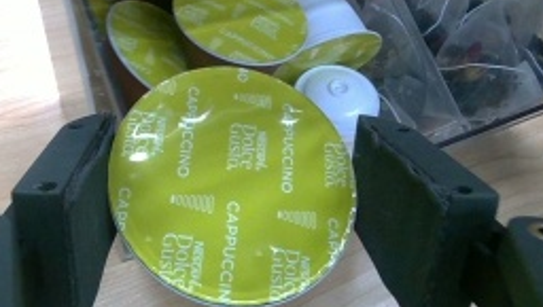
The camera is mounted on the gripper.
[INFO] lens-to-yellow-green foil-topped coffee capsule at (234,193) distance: 86mm.
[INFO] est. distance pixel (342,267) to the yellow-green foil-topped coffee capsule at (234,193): 158mm.
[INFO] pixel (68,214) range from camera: 68mm.
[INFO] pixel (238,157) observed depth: 88mm.
